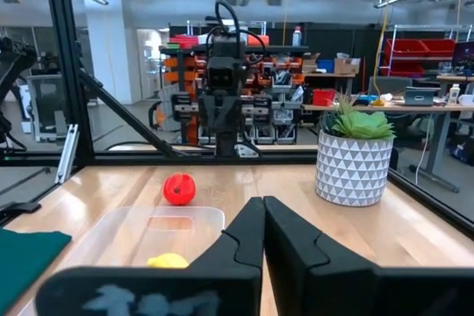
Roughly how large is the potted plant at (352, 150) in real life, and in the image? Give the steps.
Actual size ≈ 16.9 cm
Edges: (344, 205), (359, 111)
Size in the image = sqrt((359 - 344)^2 + (205 - 111)^2) = 95 px
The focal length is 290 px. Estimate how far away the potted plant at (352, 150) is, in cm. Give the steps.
Distance = focal length * actual size / size in the image = 290 * 16.9 / 95 = 51.6 cm
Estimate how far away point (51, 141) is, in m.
2.866
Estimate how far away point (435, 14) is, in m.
3.731
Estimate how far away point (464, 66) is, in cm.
318.6
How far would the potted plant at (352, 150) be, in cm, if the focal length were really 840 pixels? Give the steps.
Distance = focal length * actual size / size in the image = 840 * 16.9 / 95 = 149.4 cm
